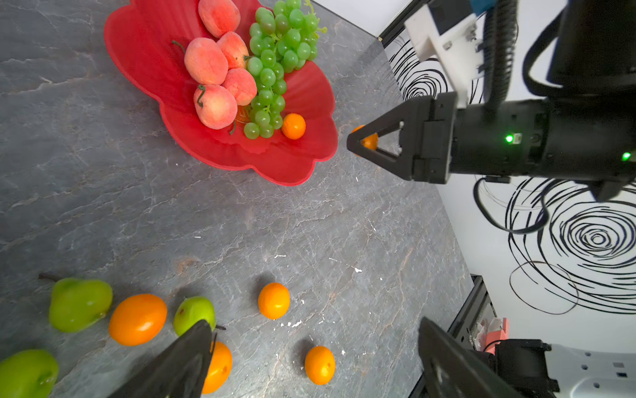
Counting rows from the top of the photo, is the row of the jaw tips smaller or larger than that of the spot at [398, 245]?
Larger.
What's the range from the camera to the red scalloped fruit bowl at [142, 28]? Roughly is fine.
Approximately 8 in.
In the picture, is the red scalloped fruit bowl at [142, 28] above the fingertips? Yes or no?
Yes.
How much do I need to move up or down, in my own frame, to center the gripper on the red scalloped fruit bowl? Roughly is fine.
5 in up.
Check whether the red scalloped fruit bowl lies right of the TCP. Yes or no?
No.
